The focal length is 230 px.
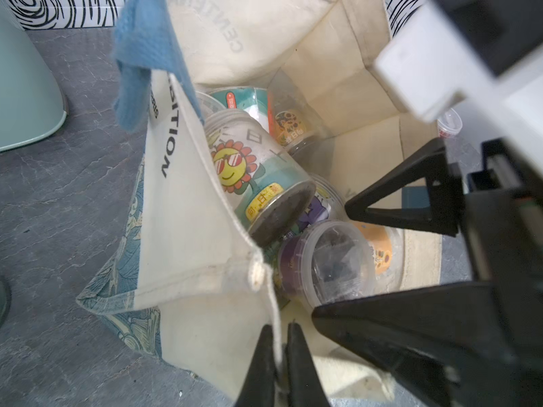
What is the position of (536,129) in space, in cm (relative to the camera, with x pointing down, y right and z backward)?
(-2.0, 7.8, -6.4)

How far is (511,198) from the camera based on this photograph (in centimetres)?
9.0

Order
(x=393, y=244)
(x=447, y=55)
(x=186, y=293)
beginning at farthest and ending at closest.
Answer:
(x=393, y=244) → (x=186, y=293) → (x=447, y=55)

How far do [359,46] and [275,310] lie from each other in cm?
20.4

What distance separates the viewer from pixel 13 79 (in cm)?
23.3

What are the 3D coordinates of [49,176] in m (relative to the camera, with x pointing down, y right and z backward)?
(-0.030, -0.267, -0.284)

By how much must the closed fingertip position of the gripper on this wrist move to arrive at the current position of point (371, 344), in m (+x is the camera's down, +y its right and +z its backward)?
(0.013, 0.045, -0.014)

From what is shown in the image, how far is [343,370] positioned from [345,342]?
16mm

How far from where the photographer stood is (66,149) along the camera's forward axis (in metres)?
0.302

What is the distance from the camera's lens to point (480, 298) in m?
0.069

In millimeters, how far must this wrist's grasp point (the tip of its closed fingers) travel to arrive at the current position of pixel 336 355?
60

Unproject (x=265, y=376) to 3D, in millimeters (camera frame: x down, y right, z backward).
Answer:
(47, -2, -66)

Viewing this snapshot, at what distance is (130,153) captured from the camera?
0.320 metres

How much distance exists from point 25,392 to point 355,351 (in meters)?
0.286

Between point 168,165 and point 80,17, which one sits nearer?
point 168,165

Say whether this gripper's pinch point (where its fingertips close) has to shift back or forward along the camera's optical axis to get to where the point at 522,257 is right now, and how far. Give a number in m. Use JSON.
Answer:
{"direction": "back", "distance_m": 0.023}

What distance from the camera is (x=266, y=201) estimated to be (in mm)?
157

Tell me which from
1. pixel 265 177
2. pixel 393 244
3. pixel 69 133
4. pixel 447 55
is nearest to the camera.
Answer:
pixel 447 55

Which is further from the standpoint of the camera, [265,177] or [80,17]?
[80,17]

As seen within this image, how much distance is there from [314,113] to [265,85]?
7.2 cm

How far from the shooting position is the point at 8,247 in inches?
9.69

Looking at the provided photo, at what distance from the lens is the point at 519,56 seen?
62 millimetres

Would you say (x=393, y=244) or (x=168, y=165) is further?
(x=393, y=244)

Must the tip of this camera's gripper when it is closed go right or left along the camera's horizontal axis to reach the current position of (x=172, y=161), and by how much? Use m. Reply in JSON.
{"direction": "left", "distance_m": 0.052}

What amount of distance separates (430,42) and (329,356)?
0.147 meters

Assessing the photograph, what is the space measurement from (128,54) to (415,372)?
0.182m

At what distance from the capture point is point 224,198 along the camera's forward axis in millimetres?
94
